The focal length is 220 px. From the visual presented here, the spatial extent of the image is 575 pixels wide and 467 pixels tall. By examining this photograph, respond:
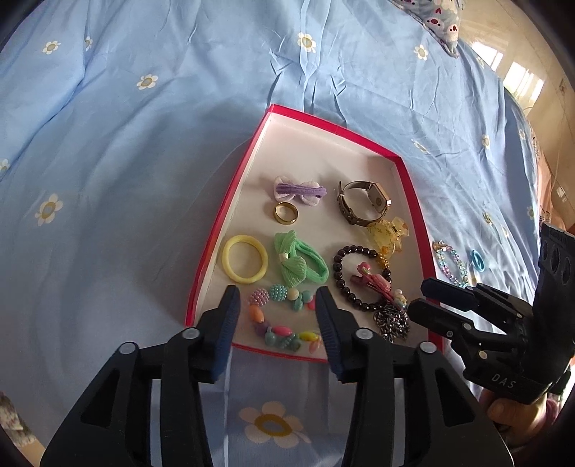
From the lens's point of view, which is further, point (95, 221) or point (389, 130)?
point (389, 130)

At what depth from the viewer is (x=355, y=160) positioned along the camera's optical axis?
285mm

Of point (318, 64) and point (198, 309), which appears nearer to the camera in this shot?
point (198, 309)

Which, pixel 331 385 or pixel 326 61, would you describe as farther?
pixel 326 61

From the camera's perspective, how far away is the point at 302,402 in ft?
0.409

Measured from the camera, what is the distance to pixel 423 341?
16.2 centimetres

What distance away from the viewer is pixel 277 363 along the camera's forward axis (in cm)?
13.5

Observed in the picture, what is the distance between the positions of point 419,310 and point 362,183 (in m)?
0.162

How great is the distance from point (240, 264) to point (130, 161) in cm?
19.0

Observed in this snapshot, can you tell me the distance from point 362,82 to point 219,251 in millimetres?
463

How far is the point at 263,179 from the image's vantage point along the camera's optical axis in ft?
0.719

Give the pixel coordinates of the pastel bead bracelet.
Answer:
[284, 320]

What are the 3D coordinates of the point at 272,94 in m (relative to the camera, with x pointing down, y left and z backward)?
(-0.259, 0.008, -0.345)

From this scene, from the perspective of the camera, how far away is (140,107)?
0.872 feet

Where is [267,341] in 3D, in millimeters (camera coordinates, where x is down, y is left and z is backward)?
(70, 6, -138)

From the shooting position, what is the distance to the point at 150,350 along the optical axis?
0.226 feet

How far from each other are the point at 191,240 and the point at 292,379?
0.130m

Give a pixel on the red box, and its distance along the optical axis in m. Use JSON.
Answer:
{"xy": [230, 201], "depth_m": 0.174}

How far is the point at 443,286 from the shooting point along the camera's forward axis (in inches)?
5.83
